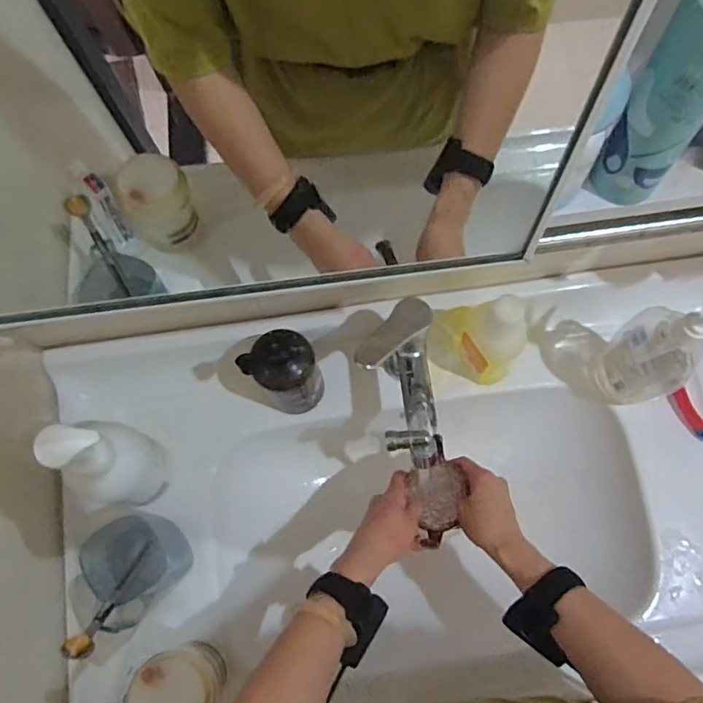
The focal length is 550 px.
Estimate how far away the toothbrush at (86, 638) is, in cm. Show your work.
Edge pixels: (149, 548), (62, 654)
Physical span parallel to the image plane: about 13.1 cm
Apparent span = sqrt((149 - 62)^2 + (654 - 548)^2) = 137 px
Distance = focal length * physical span / apparent span = 550 * 13.1 / 137 = 52.6 cm
